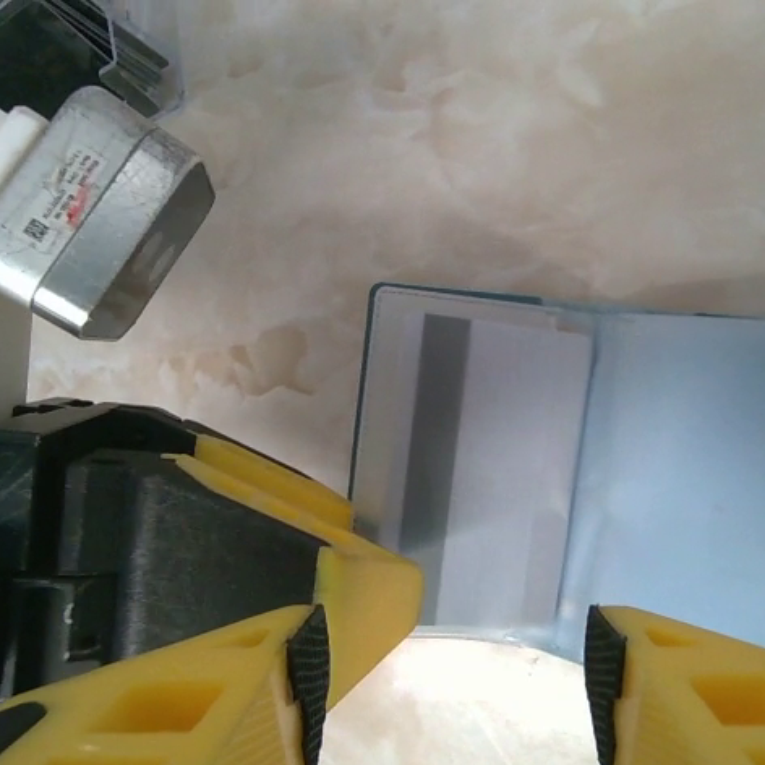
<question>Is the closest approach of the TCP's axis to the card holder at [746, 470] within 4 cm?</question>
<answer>No</answer>
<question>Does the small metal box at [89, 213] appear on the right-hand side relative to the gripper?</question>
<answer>No</answer>
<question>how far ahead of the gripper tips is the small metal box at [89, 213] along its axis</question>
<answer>4.6 cm</answer>
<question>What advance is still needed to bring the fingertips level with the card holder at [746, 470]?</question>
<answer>6.1 cm</answer>
